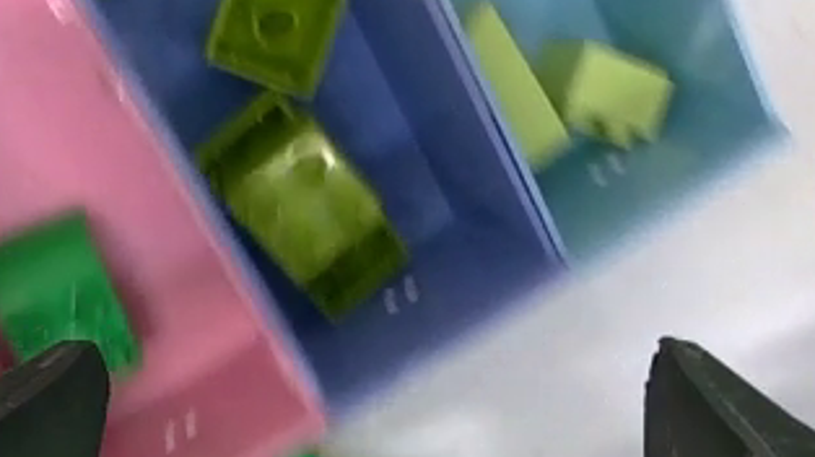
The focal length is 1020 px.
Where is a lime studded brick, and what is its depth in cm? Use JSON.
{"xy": [268, 162], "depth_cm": 27.2}
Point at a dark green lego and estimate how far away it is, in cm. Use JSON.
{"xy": [50, 286], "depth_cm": 28.4}
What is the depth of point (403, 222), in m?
0.329
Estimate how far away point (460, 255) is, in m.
0.307
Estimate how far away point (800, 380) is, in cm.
39.4
